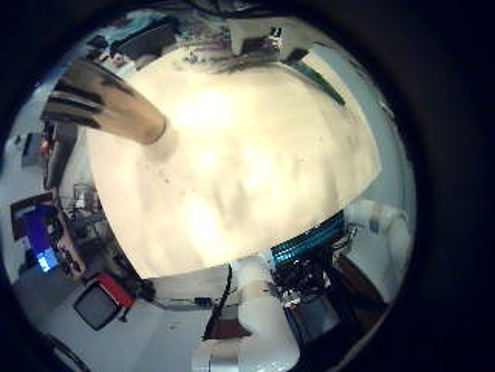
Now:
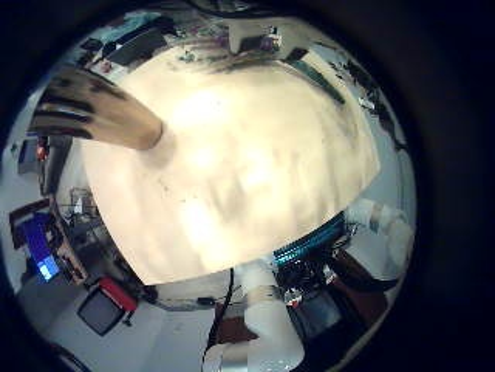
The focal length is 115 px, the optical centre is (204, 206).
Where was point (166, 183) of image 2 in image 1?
[167, 177]
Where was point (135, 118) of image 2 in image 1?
[140, 113]
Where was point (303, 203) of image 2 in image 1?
[303, 202]
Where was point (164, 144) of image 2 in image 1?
[167, 139]
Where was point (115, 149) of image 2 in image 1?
[119, 143]
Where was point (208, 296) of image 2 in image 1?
[205, 296]
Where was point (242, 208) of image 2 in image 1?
[240, 203]
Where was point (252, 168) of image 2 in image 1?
[251, 164]
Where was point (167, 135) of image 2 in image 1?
[170, 131]
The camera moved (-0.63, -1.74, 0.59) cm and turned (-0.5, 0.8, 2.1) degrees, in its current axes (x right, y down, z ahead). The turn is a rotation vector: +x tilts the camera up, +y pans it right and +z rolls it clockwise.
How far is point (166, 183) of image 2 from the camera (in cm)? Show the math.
Same point in image 1: (167, 177)
Lens distortion: small
With the camera's turn undone = (167, 177) rotated by (0.5, -0.8, -2.1) degrees = (164, 177)
Parallax in y = 177 - 183 = -6 px, too small to triangulate
Estimated depth ~ 27.9 cm
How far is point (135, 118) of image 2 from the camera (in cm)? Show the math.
Same point in image 1: (140, 113)
Lens distortion: too large to triangulate
Estimated depth ~ 15.1 cm
